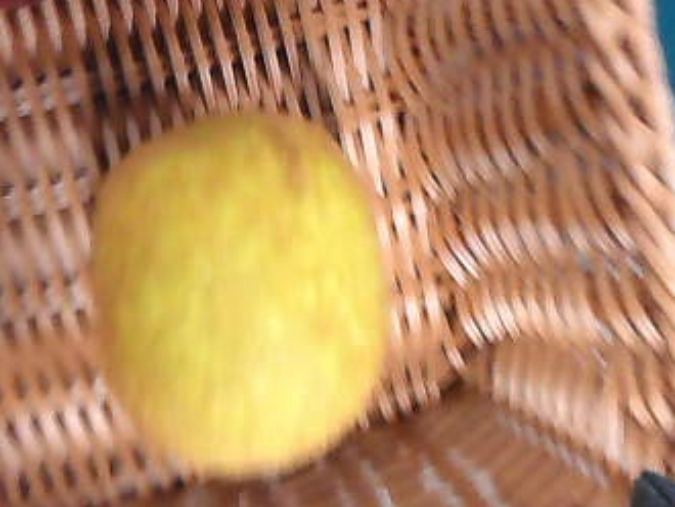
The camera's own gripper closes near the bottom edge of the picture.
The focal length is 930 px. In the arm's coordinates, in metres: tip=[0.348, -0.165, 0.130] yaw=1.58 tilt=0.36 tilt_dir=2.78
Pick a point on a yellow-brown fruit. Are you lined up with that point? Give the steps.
Yellow-brown fruit: pixel (242, 291)
Where the gripper would land: (263, 437)
Error right in the picture: about -0.004 m
Error up in the picture: about 0.027 m
Picture right, in the arm's axes = (cos(yaw), sin(yaw)) = (cos(1.58), sin(1.58)) = (-0.009, 1.000)
Picture up, in the arm's axes = (-sin(yaw), cos(yaw)) = (-1.000, -0.009)
Move = error right * picture right + error up * picture up = -0.004 * (-0.009, 1.000) + 0.027 * (-1.000, -0.009) = (-0.027, -0.004) m
Target = tip + move = (0.348, -0.165) + (-0.027, -0.004) = (0.321, -0.169) m
Length of the move = sqrt((-0.027)^2 + (-0.004)^2) = 0.027 m
Lined up (within 0.02 m)? 0.027 >= 0.02, so no
